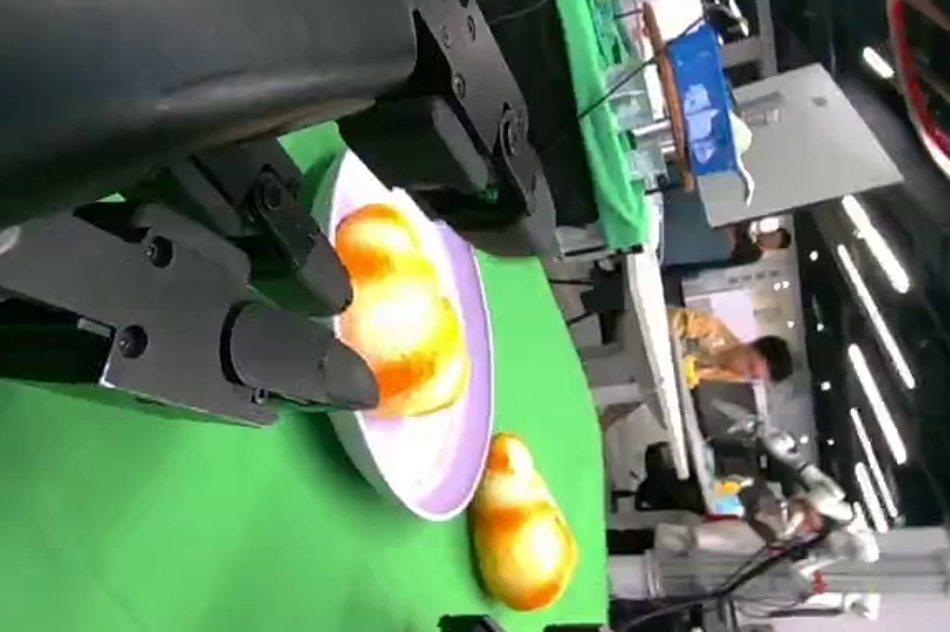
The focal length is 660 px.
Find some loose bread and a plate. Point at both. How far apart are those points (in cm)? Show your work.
Loose bread: at (523, 541), depth ≈ 37.9 cm
Plate: at (446, 480), depth ≈ 34.7 cm
Gap across the image ≈ 6.6 cm
Depth gap = 37.9 - 34.7 = 3.2 cm
Straight-line distance = √(gap across the image² + depth gap²) = √(6.6² + 3.2²) = 7.3 cm
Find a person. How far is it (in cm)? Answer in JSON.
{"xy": [719, 351], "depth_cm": 290.5}
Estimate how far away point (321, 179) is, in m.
0.30
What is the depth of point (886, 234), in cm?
530.8
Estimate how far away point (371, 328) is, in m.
0.26
